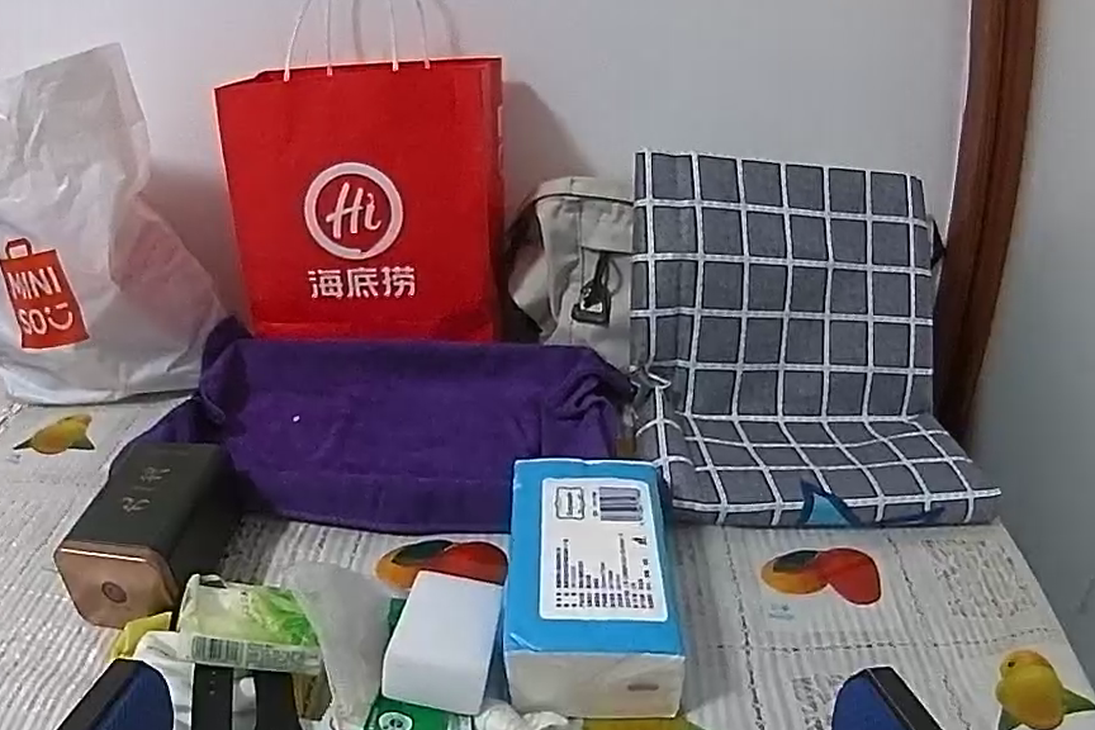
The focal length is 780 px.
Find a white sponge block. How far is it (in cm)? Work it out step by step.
Position in the image: (441, 649)
Opposite edges: (395, 631), (494, 653)
Span in pixels = √((494 − 395)² + (653 − 631)²) = 101 px
Real span ≈ 5.2 cm
Depth = focal length × real span ÷ span in pixels = 780 × 5.2 ÷ 101 = 40.2 cm
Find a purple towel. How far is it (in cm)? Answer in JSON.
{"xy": [385, 437], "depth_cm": 61.8}
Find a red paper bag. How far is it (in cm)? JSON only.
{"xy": [364, 175], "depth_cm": 61.2}
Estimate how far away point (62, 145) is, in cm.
52.3
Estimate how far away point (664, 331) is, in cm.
59.3
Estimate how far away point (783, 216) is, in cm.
58.5
